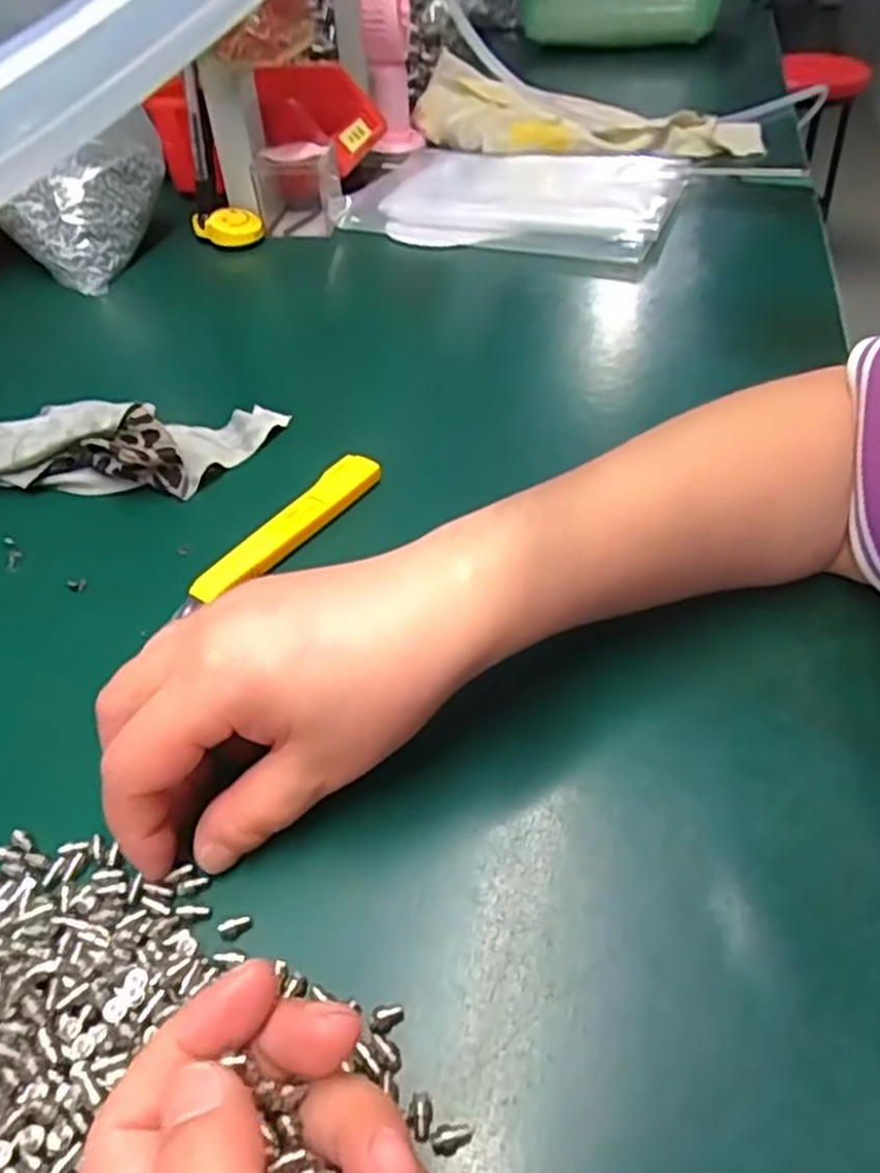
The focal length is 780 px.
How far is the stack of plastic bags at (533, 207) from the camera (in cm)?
64.8
